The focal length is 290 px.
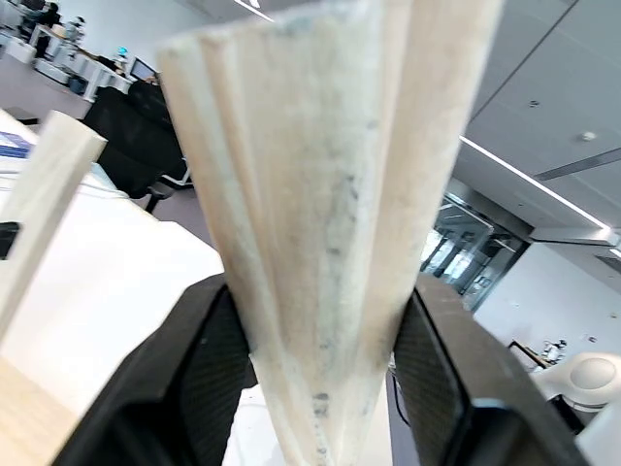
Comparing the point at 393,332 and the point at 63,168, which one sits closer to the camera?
the point at 393,332

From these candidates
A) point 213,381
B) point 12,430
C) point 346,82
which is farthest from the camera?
point 12,430

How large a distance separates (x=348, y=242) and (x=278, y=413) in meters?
0.067

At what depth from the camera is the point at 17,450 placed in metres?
0.207

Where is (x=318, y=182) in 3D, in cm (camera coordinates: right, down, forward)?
(0.0, -1.3, 5.3)

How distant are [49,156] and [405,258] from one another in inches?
11.21

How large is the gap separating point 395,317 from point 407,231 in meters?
0.025

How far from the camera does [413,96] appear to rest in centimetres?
4.9

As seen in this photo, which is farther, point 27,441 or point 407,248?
point 27,441

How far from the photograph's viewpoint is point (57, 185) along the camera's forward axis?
22.0 cm

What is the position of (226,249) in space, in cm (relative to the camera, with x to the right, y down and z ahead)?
(-2.0, -0.1, 6.6)

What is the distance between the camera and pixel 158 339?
2.39 inches

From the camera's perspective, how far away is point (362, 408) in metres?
0.092

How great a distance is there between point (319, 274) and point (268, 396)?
0.054 metres

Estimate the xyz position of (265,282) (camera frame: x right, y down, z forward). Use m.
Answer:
(-0.012, 0.007, 0.067)

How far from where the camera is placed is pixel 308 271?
0.205 ft

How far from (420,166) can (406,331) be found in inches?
1.63

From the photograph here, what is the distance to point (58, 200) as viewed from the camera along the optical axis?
0.220 m

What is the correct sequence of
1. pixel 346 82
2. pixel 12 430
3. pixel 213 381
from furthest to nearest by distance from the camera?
1. pixel 12 430
2. pixel 213 381
3. pixel 346 82

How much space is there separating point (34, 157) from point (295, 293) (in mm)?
280

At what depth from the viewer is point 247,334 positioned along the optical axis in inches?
3.23

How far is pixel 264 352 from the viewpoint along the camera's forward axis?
0.081 metres

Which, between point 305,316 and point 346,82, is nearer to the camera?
point 346,82
